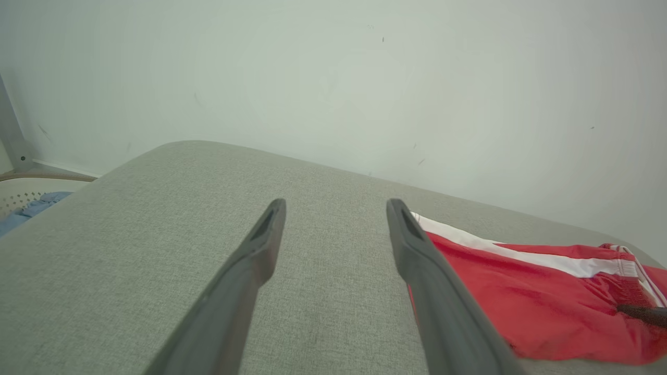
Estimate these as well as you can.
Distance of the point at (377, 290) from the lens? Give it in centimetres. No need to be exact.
24

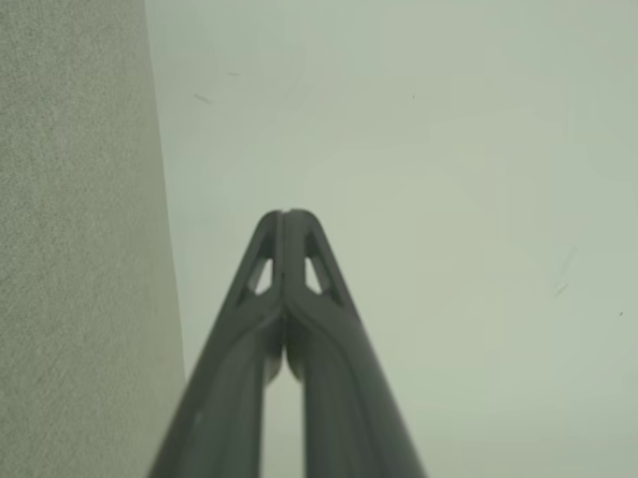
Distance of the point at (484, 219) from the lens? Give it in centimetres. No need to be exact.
65

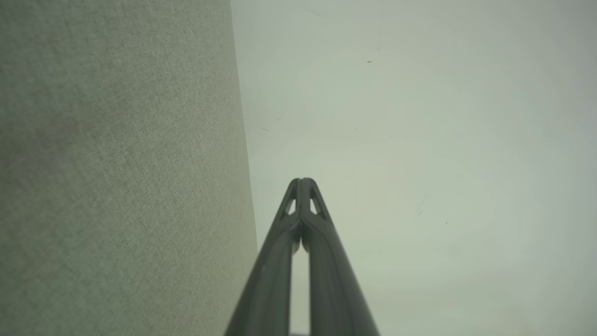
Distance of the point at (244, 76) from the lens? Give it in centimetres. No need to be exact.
51

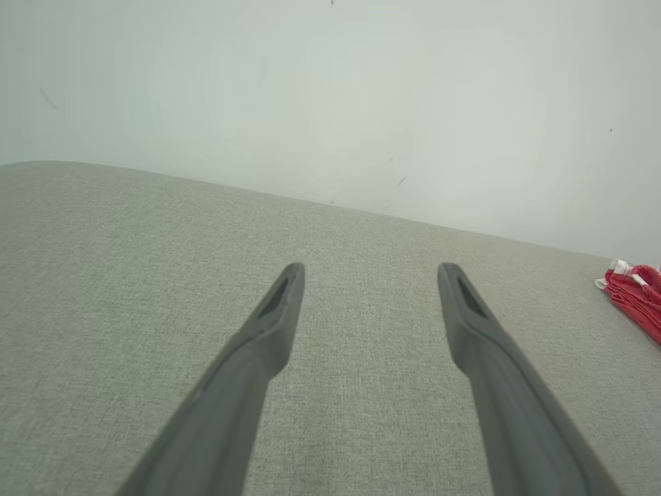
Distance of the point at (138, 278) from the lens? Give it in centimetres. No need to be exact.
25

